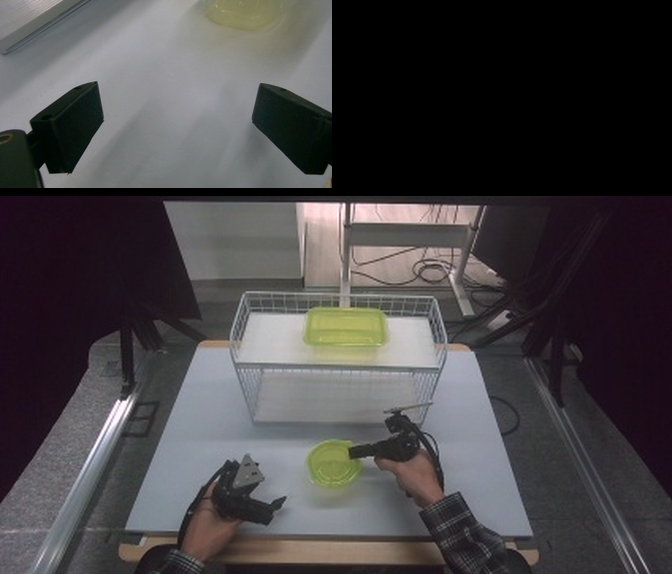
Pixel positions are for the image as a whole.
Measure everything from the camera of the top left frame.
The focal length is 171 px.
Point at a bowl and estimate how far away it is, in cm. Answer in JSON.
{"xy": [243, 12], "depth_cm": 16.2}
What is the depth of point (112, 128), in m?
0.12
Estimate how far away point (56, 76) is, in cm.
14.6
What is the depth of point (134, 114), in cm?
12.5
